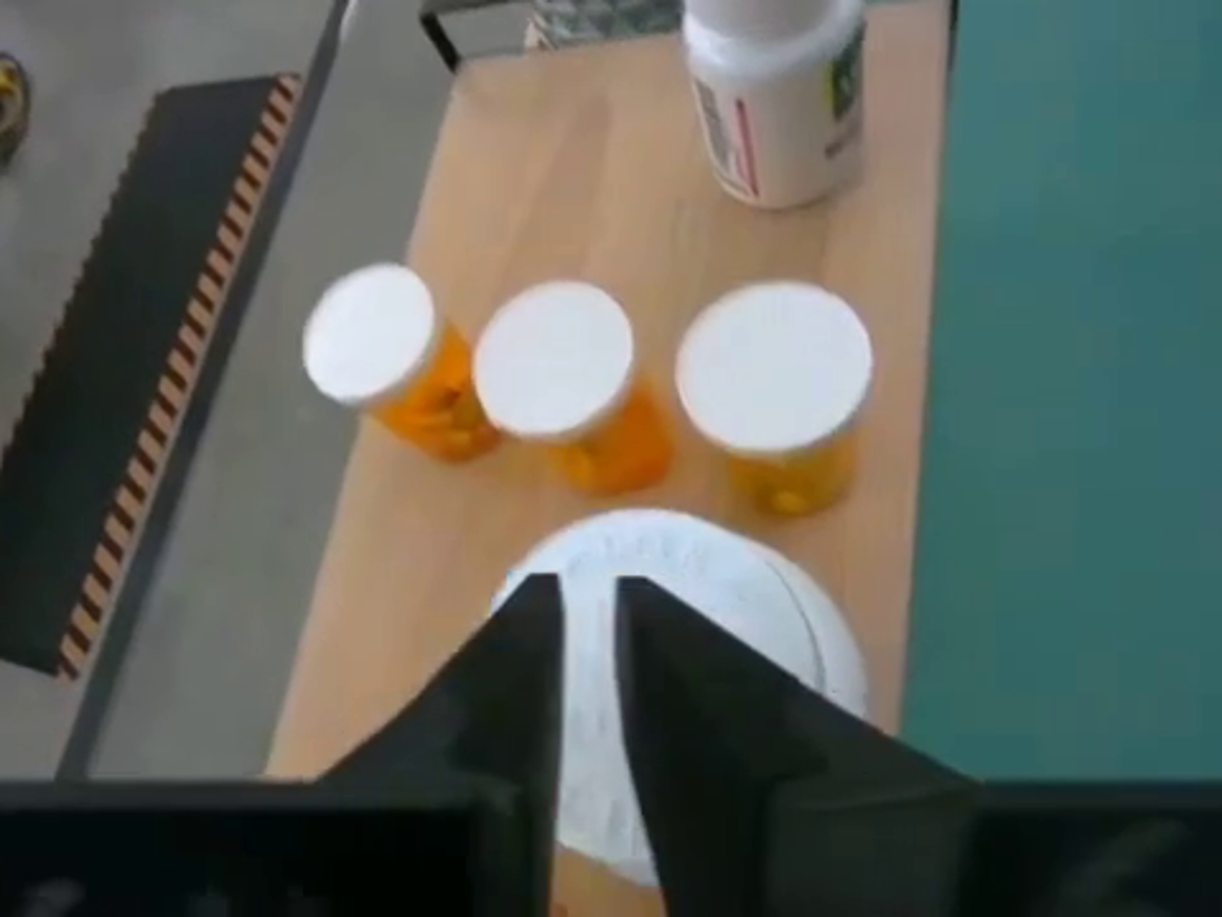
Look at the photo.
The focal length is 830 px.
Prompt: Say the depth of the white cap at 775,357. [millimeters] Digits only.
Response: 196

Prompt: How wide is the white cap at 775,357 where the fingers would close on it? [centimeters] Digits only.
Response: 4.4

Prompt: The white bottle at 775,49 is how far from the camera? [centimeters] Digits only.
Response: 22.7

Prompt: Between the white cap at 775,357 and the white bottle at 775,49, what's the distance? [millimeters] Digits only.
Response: 96

